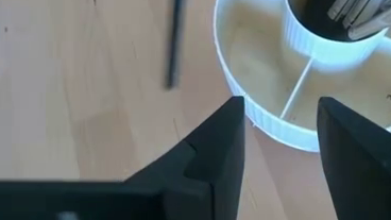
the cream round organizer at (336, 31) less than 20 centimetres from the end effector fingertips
yes

